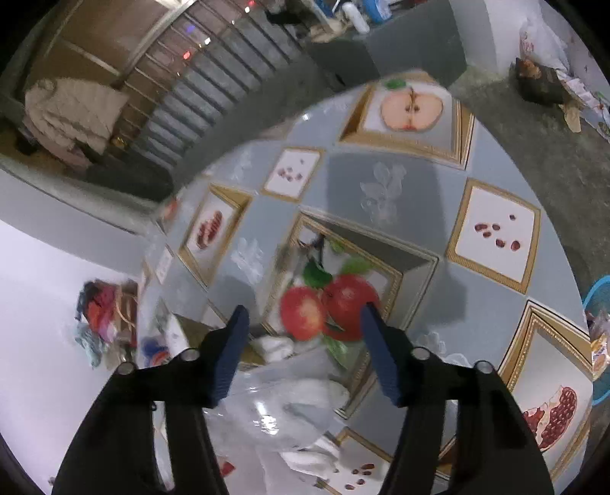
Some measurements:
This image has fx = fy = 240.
Distance of the spot at pixel [236, 246] relative to the spot at pixel [257, 261] (millimeters)? Leave out the unit.
44
From where this photo was taken, how far away is the spot at pixel [427, 304] (millimeters)? Leave out the unit.
139
Need to know the nearer one: the spot at pixel [154, 335] or the spot at pixel [257, 261].
spot at pixel [257, 261]
At what distance from the camera does the spot at pixel [268, 162] appear (millimeters)? Leave out the unit.
282
how about the spot at pixel [480, 149], is it farther than 230mm from the camera
No
